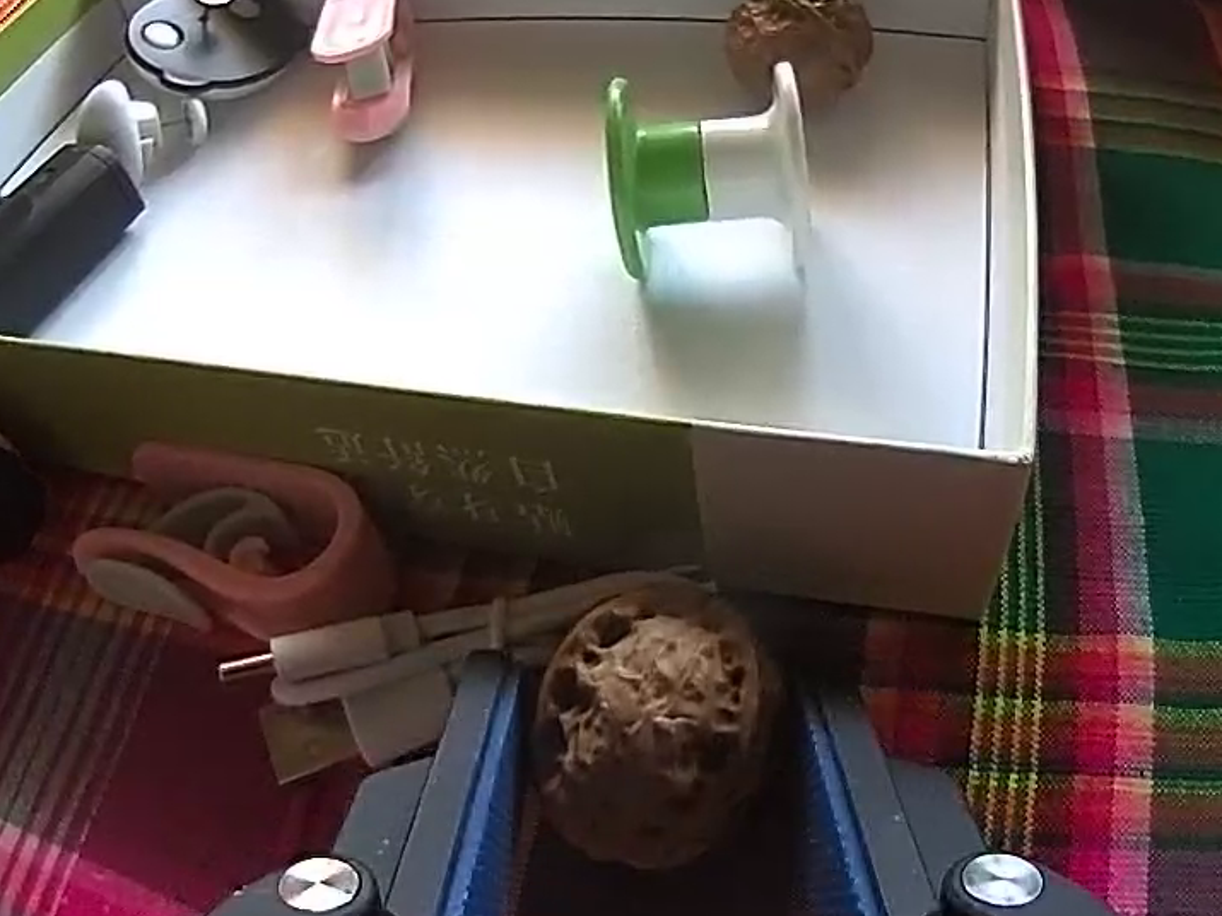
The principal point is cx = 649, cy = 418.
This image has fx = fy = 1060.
(1) Estimate the offset from the camera to the walnut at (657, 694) in m, expressed along x right, y down, z forward.
Solution: (0.001, 0.027, 0.103)
